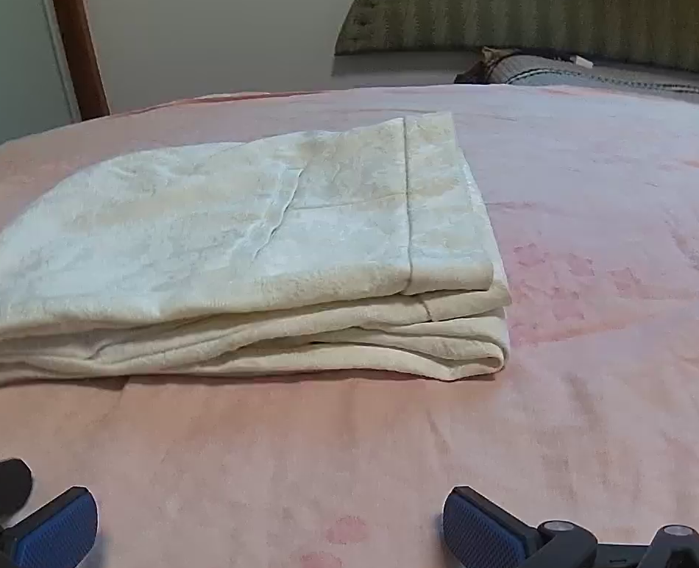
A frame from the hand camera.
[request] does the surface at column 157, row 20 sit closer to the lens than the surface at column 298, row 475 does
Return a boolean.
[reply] False
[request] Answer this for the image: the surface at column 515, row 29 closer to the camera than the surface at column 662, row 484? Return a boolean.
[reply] False
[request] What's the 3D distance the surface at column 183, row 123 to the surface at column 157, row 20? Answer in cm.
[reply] Roughly 101.9 centimeters.
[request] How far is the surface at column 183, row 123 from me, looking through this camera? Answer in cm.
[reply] Roughly 62.5 centimeters.
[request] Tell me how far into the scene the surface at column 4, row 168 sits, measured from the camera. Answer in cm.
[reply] Roughly 57.8 centimeters.
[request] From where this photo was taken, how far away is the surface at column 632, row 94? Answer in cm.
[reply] Roughly 65.2 centimeters.
